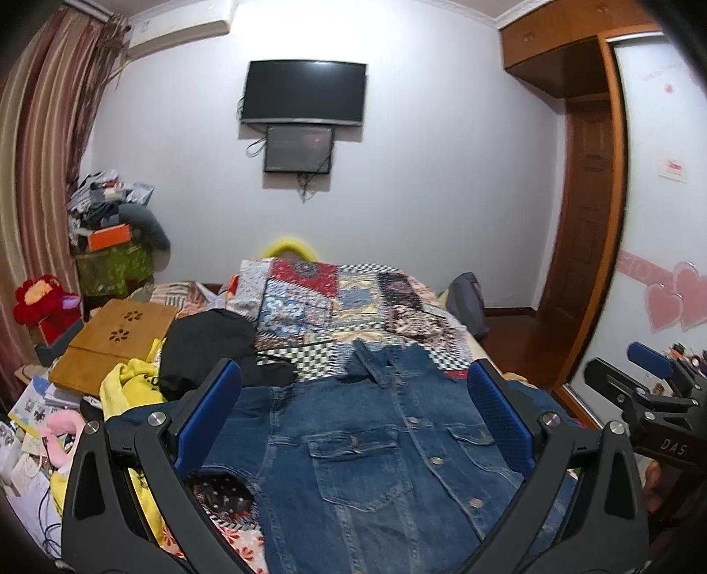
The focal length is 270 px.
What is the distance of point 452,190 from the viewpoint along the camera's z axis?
167.4cm

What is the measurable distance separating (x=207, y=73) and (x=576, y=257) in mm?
2959

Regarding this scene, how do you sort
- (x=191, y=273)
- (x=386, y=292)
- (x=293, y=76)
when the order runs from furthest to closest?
1. (x=191, y=273)
2. (x=293, y=76)
3. (x=386, y=292)

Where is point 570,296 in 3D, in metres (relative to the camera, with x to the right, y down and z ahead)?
(1.722, 0.087, 1.638)

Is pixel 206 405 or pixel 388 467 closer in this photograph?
pixel 206 405

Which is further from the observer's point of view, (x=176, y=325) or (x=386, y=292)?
(x=386, y=292)

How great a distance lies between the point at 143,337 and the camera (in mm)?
645

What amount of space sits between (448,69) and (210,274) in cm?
217.7

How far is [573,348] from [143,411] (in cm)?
167.0

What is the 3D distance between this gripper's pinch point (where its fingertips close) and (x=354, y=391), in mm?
379

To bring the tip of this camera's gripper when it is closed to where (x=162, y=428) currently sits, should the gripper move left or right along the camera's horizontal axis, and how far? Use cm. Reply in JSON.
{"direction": "left", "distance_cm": 5.9}

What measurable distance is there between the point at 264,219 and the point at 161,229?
705 mm

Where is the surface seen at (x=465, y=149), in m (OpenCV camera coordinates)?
(0.766, -0.930, 1.572)

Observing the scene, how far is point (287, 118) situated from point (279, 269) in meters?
0.998

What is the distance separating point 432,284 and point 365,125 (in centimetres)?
118.2

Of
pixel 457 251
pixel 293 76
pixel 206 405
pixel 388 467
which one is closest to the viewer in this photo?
pixel 206 405

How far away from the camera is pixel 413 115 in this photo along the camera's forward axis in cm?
145.4

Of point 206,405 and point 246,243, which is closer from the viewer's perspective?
point 206,405

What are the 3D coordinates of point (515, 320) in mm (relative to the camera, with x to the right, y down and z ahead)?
(1403, 304, 2027)

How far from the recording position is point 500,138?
1564mm

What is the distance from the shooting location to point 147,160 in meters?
1.297

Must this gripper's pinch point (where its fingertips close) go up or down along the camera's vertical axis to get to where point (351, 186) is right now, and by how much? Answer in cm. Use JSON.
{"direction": "up", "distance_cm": 64.3}

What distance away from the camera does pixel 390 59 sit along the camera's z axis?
50.55 inches

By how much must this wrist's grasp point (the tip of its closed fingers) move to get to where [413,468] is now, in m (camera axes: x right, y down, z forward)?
(0.080, 0.209, 0.164)

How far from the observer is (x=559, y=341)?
5.602ft

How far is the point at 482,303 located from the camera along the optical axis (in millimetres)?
1749

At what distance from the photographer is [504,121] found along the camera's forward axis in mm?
1516
